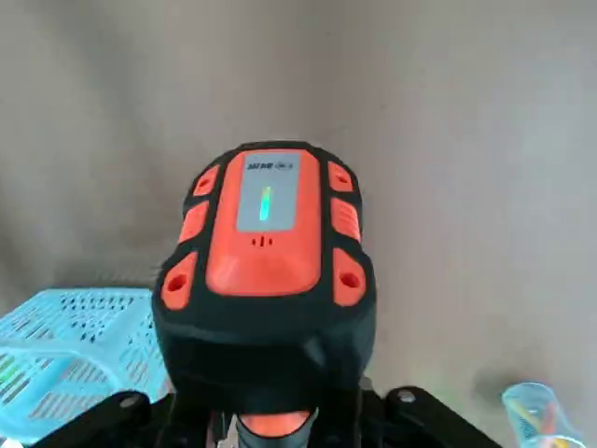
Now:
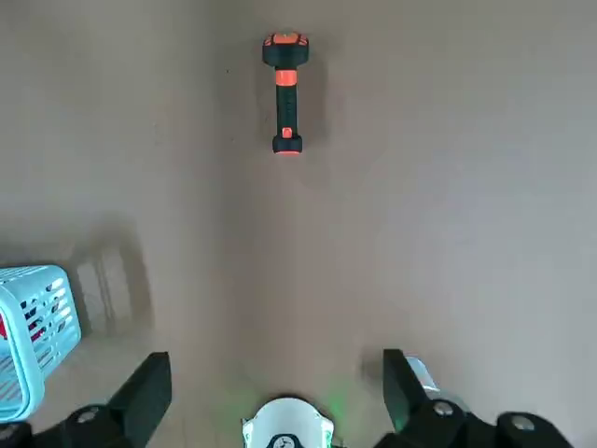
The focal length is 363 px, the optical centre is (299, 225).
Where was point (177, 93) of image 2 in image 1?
[258, 91]
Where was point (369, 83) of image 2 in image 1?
[547, 60]
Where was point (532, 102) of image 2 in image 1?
out of view
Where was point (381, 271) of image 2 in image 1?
[517, 301]
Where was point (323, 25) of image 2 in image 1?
out of view
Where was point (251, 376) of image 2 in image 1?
hidden
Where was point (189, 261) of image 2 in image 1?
hidden
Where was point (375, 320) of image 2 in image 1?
[500, 349]
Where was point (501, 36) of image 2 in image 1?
out of view
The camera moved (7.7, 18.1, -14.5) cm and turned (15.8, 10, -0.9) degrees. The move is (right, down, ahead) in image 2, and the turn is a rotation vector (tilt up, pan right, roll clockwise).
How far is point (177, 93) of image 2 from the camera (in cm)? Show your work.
In image 1: (258, 91)
Lens distortion: small
Corrected for the turn = (258, 91) rotated by (-15.8, -10, 0.9) degrees = (197, 193)
Disparity in y = 193 − 93 = 100 px
Pixels from centre = 193 − 225 = -32 px
Depth = (focal length × move down − pixels from centre × move ahead) ÷ disparity = (363 × 18.1 − (-32) × (-14.5)) ÷ 100 = (6570.3 − 464) ÷ 100 = 6106.3 ÷ 100 = 61.1 cm
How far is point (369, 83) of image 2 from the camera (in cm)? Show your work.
In image 1: (547, 60)
Lens distortion: small
Corrected for the turn = (547, 60) rotated by (-15.8, -10, 0.9) degrees = (451, 182)
Disparity in y = 182 − 83 = 99 px
Pixels from centre = 182 − 225 = -43 px
Depth = (focal length × move down − pixels from centre × move ahead) ÷ disparity = (363 × 18.1 − (-43) × (-14.5)) ÷ 99 = (6570.3 − 623.5) ÷ 99 = 5946.8 ÷ 99 = 60.1 cm
